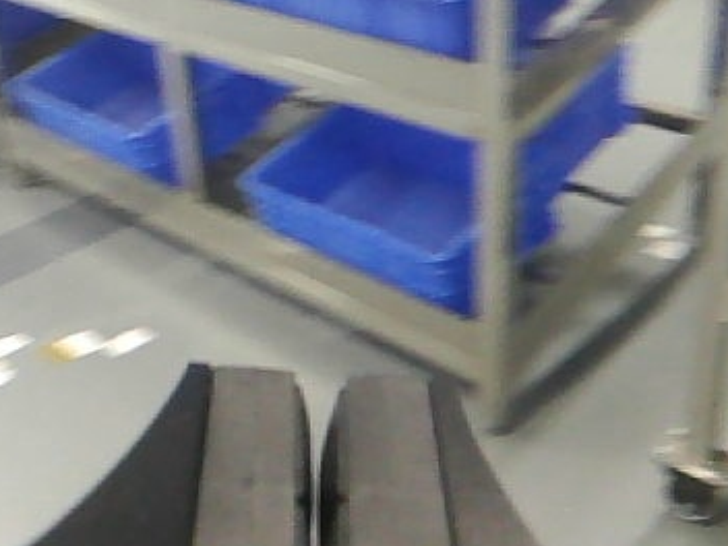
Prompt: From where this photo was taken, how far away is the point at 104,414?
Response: 5.3 feet

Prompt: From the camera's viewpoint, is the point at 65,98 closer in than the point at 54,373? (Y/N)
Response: N

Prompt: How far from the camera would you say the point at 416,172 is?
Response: 5.9 feet

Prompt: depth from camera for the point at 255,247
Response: 5.7 feet

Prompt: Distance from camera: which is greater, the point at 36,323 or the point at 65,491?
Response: the point at 36,323

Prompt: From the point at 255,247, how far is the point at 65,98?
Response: 2.1 feet

